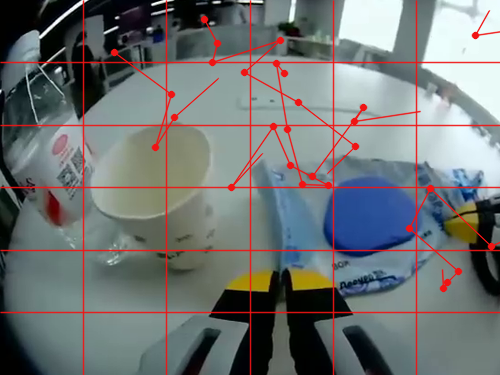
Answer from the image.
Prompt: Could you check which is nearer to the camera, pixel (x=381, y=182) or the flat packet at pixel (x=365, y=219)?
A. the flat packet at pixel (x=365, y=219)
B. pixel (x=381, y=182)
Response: A.

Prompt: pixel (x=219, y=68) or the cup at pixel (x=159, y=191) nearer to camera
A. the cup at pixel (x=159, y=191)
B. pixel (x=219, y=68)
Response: A.

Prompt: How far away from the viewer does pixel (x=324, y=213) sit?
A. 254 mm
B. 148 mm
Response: B.

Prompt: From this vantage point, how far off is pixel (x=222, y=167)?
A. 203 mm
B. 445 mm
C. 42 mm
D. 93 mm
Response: A.

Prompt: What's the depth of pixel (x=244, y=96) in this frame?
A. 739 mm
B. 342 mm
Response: B.

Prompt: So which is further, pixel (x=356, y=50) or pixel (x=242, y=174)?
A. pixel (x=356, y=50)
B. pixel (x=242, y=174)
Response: A.

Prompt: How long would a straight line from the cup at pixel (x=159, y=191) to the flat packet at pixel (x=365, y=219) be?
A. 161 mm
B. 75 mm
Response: A.

